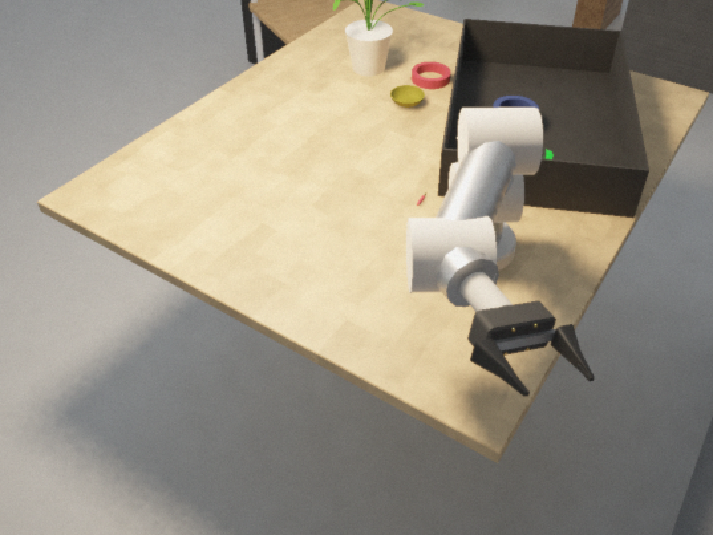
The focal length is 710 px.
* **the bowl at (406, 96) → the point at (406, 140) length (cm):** 19
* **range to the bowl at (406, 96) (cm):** 176
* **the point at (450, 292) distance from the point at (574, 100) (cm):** 98
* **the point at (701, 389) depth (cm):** 201
